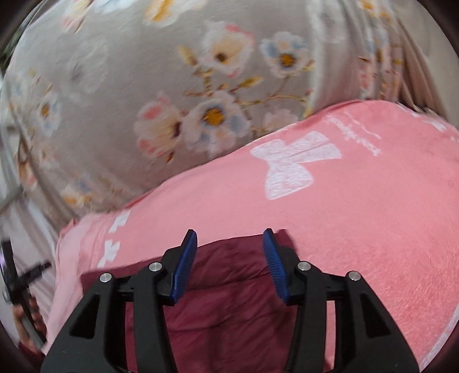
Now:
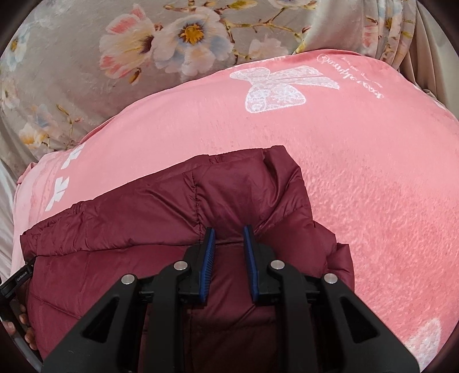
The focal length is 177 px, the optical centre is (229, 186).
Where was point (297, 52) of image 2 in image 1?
[305, 117]
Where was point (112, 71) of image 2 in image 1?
[149, 152]
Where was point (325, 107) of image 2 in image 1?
[326, 186]
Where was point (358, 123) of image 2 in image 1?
[352, 197]
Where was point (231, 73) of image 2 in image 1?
[251, 149]
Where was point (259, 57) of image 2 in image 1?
[273, 128]
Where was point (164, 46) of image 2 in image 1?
[192, 130]
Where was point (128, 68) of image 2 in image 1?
[163, 150]
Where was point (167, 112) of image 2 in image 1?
[205, 195]
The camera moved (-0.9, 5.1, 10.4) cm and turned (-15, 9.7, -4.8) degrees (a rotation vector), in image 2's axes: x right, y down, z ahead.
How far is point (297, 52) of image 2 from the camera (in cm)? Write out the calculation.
Match in image 1: (305, 117)
Lens distortion: too large to triangulate
Depth ≈ 39.1 cm
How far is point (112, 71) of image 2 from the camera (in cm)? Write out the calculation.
Match in image 1: (149, 152)
Lens distortion: too large to triangulate
Depth ≈ 32.3 cm
